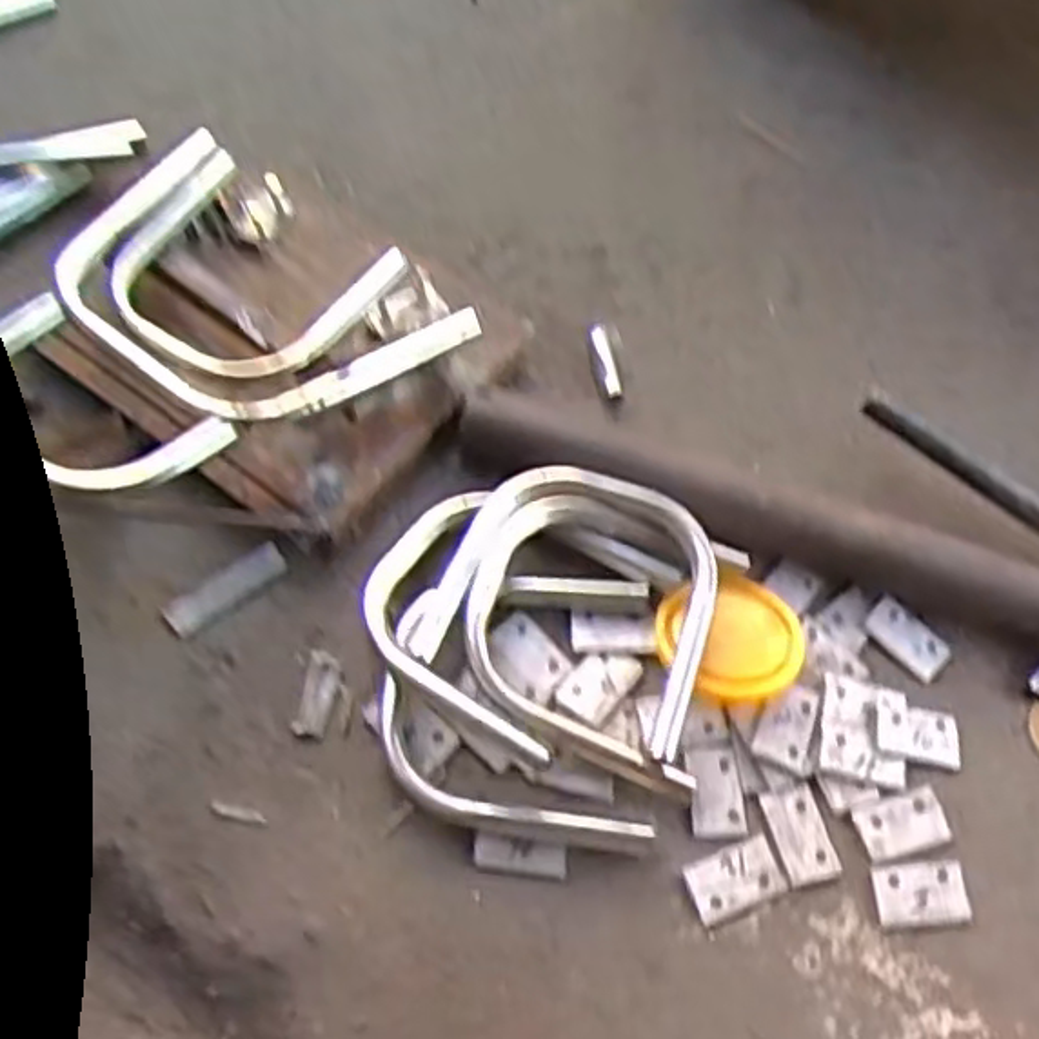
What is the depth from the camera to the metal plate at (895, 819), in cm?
80.3
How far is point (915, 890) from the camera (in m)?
0.77
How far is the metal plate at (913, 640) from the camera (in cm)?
88.8
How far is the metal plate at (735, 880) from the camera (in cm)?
77.4
